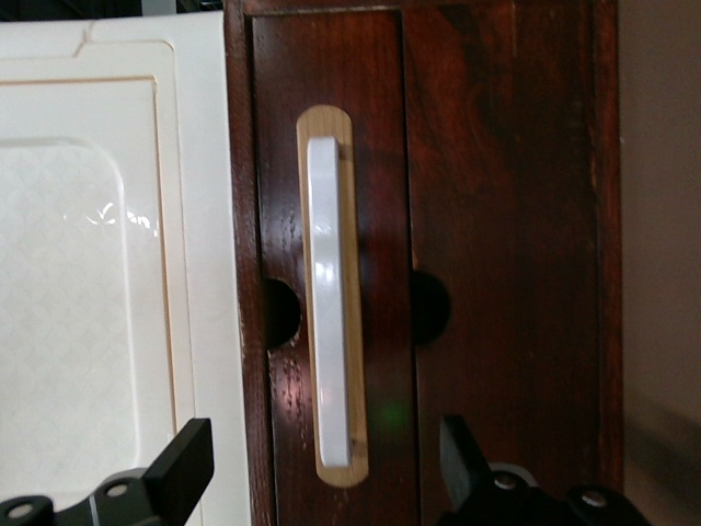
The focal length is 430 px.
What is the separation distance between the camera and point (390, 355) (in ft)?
0.76

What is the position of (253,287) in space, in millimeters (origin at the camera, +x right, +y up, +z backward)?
(-55, -10, -235)

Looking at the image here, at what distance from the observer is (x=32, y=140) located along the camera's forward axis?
235 millimetres

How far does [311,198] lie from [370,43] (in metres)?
0.09

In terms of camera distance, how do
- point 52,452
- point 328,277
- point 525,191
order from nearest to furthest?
point 328,277 → point 525,191 → point 52,452

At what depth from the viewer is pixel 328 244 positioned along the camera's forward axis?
0.20 metres

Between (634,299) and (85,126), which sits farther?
(85,126)

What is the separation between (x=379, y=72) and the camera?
0.22 metres

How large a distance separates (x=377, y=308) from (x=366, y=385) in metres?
0.04

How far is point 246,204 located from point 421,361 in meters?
0.13

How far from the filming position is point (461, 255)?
0.743 feet

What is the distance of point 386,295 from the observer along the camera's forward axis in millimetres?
230

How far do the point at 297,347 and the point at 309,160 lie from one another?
102 mm

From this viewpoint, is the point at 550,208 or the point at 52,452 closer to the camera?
the point at 550,208

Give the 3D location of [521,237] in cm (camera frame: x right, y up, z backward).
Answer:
(8.9, 1.7, -22.5)

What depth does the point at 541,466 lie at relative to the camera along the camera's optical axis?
232 mm

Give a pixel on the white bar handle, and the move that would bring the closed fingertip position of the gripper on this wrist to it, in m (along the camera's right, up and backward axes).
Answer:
[329,295], offset (0.000, 0.040, -0.038)

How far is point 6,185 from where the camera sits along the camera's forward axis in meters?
0.24
